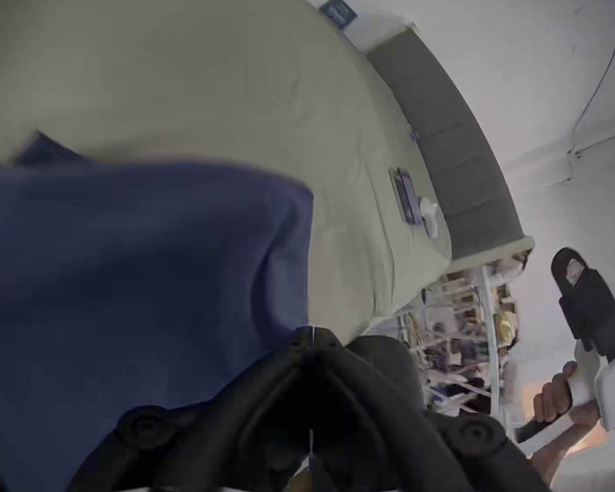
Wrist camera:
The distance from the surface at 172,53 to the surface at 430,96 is 97.1 cm.
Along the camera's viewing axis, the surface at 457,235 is 74.1 cm out.
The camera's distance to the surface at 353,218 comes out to 32.6 cm.
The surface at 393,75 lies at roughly 85.2 cm from the camera.
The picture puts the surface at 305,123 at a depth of 29.4 cm.
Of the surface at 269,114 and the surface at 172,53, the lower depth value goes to the surface at 172,53.
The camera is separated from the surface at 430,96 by 76.0 cm.
